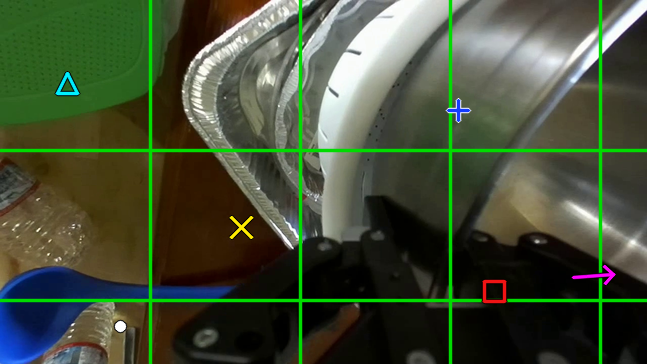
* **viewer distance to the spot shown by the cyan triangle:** 21.2 cm.
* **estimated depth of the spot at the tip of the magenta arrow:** 10.7 cm.
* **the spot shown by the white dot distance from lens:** 55.0 cm.
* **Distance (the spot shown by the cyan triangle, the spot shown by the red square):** 23.9 cm.
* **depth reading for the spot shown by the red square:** 9.2 cm.
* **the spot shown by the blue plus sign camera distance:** 12.3 cm.
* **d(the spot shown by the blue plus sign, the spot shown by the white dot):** 59.9 cm.
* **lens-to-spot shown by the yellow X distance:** 37.7 cm.
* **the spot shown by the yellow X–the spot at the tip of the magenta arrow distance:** 31.9 cm.
